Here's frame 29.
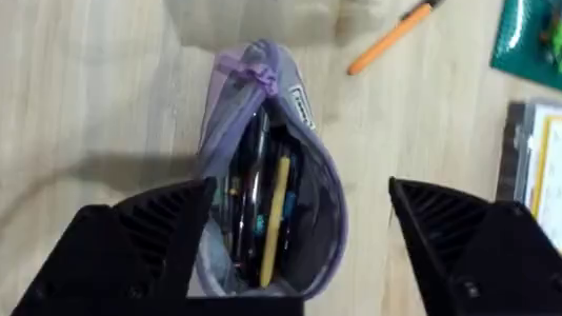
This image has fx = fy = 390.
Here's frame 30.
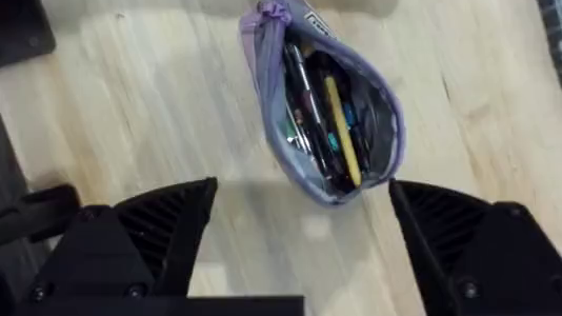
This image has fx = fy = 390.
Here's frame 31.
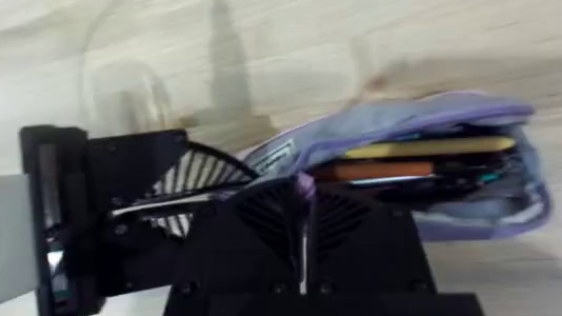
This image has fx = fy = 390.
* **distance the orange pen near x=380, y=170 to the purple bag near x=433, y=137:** 0.042 m
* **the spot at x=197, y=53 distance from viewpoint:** 0.346 m
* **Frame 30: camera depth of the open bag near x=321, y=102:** 0.382 m
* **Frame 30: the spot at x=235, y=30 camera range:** 0.406 m
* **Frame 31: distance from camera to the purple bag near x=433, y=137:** 0.256 m
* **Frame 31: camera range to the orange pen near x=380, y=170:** 0.260 m
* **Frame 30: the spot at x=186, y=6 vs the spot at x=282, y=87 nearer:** the spot at x=282, y=87
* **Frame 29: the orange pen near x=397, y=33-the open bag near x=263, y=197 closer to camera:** the open bag
